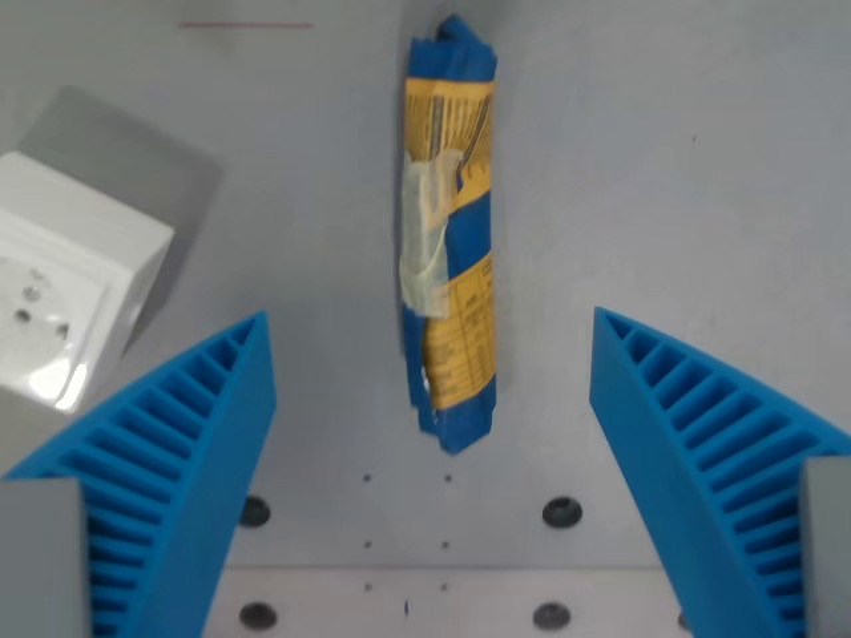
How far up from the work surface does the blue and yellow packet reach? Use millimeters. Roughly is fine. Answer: 38
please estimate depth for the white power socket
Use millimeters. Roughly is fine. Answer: 261
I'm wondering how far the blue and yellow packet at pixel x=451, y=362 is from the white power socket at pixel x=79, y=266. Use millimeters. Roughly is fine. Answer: 129
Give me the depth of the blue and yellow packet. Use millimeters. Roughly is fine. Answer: 292
